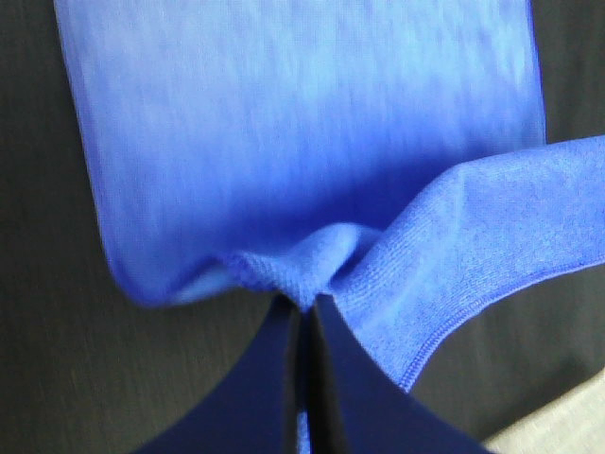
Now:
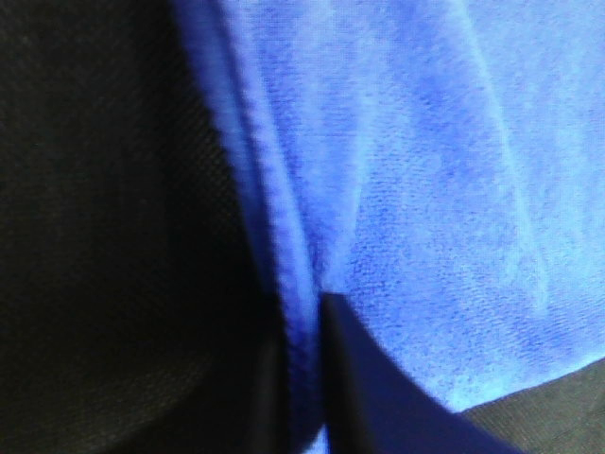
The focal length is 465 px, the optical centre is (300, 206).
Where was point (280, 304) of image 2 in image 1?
moved
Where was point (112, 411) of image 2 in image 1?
on the gripper
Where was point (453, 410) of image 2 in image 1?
on the gripper
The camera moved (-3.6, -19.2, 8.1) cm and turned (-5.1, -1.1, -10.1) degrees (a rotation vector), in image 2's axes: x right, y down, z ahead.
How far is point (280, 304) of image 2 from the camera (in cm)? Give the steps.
In image 1: it moved, so can't triangulate
Estimated depth ≈ 10.1 cm
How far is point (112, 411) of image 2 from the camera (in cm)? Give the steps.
In image 1: it moves with the camera, so can't triangulate
Estimated depth ≈ 6.9 cm
